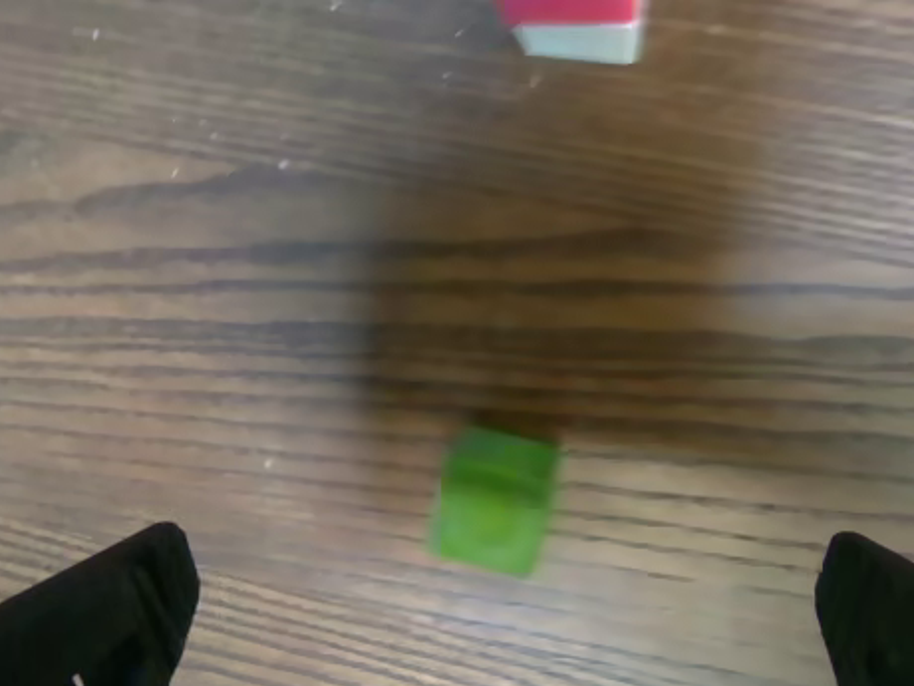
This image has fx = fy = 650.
To grasp the small green cube, the gripper must open about 1.0 inches.
